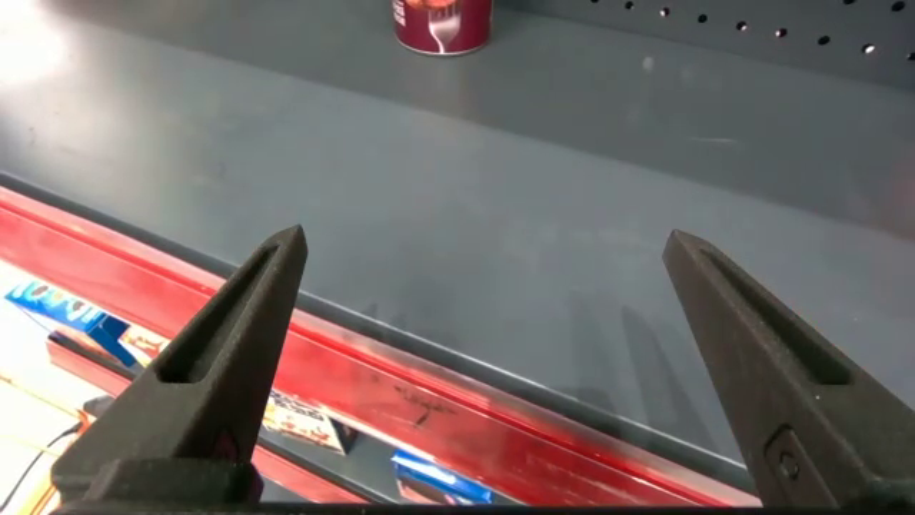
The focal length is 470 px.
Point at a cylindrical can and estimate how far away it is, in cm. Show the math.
Position in the image: (439, 26)
Endpoints: (396, 27), (489, 27)
Size in pixels = 489 - 396 = 93 px
Physical size ≈ 6.6 cm
Distance from the camera = focal length · physical size / size in pixels = 470 · 6.6 / 93 = 33.4 cm
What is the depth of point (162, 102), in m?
0.290
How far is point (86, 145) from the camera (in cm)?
26.5
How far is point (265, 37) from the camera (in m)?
0.338
